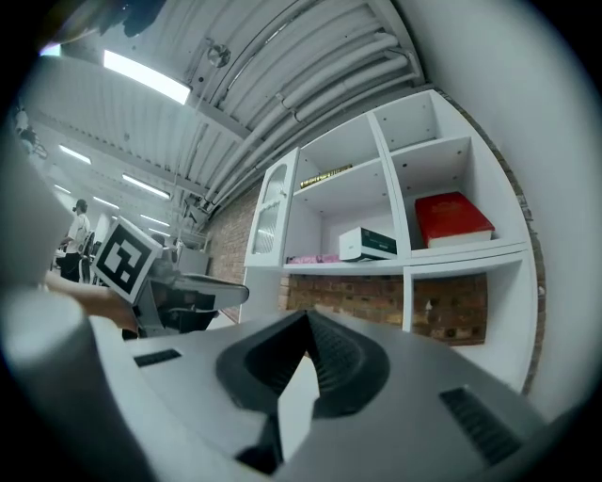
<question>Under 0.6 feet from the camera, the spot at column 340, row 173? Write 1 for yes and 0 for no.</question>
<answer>0</answer>
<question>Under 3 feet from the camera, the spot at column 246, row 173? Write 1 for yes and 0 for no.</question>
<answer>0</answer>
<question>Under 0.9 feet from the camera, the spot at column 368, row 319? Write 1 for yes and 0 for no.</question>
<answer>0</answer>
